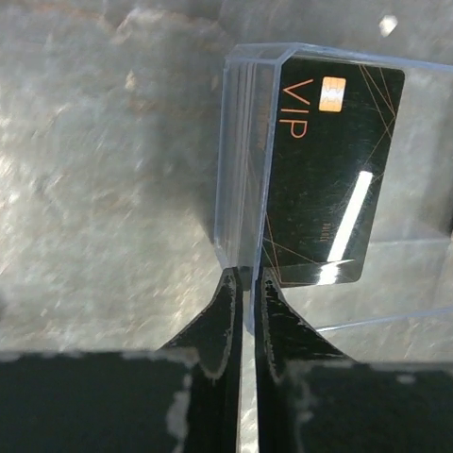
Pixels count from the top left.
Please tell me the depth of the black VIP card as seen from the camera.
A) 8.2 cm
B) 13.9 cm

B) 13.9 cm

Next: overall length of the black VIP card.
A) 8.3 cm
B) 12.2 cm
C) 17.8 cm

A) 8.3 cm

